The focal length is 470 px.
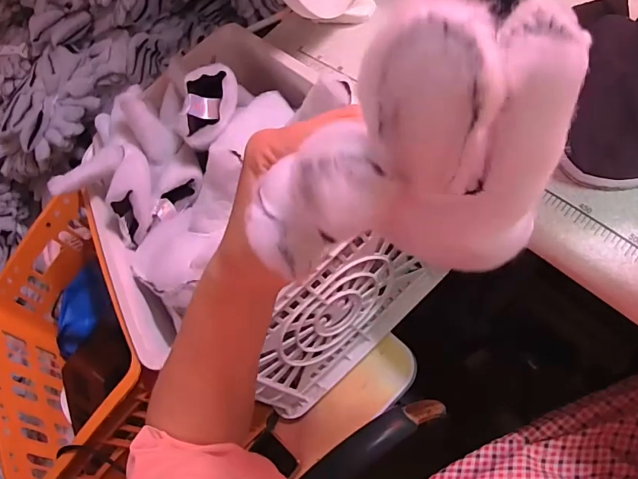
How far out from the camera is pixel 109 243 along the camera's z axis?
1.857ft

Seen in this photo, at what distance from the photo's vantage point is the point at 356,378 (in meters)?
0.62

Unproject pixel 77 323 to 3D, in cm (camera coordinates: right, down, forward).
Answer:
(-45.5, 15.7, 77.9)

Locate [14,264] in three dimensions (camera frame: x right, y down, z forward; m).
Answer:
(-0.602, 0.059, 0.770)

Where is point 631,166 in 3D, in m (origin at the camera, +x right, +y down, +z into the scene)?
(0.230, -0.053, 0.290)

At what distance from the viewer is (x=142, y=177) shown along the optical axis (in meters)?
0.57

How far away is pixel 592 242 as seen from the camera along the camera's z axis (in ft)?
1.05

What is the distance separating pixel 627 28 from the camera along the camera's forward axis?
0.31 metres

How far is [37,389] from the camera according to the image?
2.367 ft

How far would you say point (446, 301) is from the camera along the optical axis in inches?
44.07

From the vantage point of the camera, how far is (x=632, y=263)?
0.30 m

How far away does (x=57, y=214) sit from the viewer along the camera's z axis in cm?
73.5
